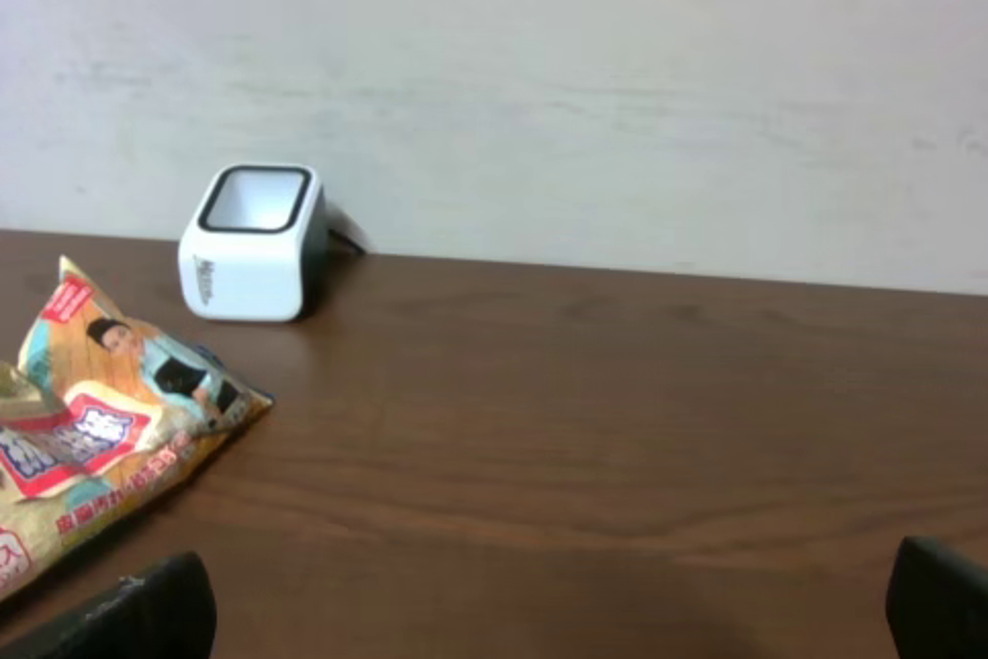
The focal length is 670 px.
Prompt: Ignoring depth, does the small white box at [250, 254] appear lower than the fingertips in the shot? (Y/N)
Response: N

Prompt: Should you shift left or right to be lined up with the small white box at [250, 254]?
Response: Left

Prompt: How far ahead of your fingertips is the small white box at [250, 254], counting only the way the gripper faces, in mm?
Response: 379 mm

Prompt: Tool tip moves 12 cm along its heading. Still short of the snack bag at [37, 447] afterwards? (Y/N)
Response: Y

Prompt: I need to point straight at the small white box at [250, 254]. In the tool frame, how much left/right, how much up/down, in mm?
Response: 204 mm left, 50 mm down

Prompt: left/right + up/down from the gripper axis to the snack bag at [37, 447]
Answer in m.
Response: 0.230 m left, 0.087 m down

